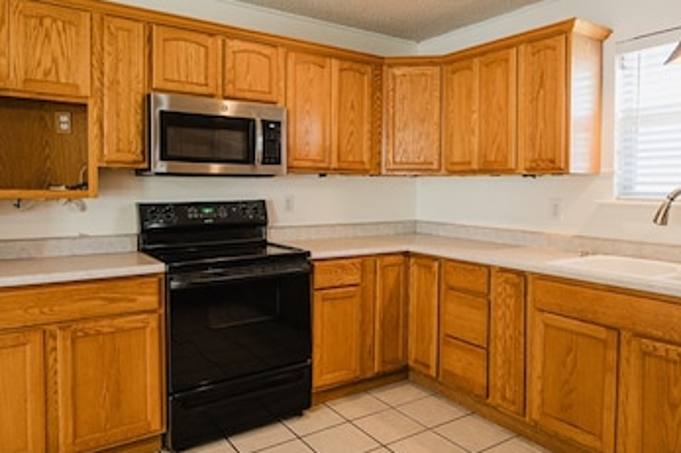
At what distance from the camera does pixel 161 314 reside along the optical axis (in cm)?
261

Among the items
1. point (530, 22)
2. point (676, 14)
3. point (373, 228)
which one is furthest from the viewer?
point (373, 228)

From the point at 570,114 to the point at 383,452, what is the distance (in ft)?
6.71

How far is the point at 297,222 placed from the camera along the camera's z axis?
371cm

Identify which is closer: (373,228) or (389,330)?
(389,330)

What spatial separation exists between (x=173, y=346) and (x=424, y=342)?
1.55m

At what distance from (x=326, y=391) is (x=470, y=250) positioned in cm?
123

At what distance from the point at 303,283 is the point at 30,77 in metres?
1.72

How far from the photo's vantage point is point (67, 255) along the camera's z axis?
2850 mm

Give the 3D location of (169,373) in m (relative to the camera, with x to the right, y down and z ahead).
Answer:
(-0.83, 0.71, 2.62)

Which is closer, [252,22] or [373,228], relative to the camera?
[252,22]

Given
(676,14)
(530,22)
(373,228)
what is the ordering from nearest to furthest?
(676,14) < (530,22) < (373,228)

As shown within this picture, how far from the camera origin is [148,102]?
109 inches

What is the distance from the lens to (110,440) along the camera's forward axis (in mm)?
2519

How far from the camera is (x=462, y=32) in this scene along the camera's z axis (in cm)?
386

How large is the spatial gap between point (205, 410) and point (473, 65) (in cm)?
263

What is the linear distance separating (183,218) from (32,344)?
1.04 metres

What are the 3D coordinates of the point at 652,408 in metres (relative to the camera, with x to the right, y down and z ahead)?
(1.32, 0.76, 2.17)

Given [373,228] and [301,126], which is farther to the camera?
[373,228]

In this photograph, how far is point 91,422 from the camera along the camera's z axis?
8.11ft

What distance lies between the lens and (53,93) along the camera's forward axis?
2568mm

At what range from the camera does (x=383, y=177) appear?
4.11m

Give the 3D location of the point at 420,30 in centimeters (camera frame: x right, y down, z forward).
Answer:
(64, -154, 393)
